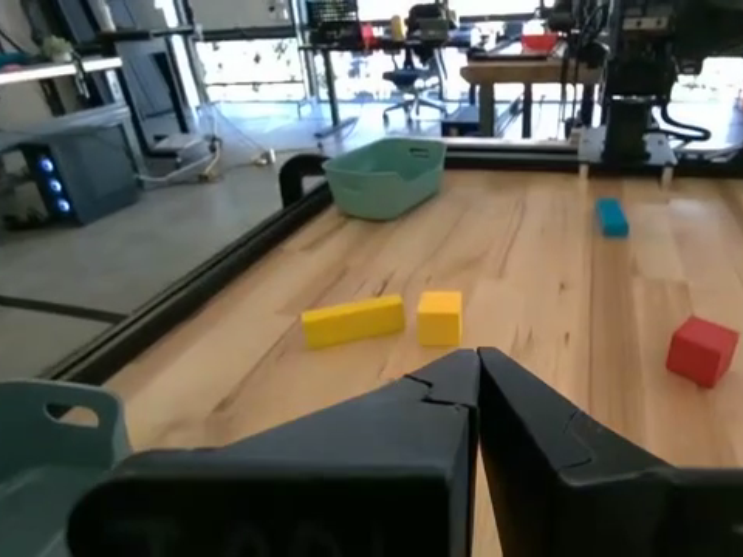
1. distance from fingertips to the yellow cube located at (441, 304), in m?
0.253 metres
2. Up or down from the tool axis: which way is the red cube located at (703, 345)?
down
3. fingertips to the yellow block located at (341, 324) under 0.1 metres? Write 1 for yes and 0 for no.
0
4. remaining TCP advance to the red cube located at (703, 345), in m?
0.181 metres
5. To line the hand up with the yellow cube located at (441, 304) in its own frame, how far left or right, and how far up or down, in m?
0.001 metres left, 0.082 metres down
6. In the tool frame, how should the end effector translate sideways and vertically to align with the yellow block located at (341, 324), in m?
0.075 metres left, 0.099 metres down
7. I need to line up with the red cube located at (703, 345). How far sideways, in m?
0.159 metres right
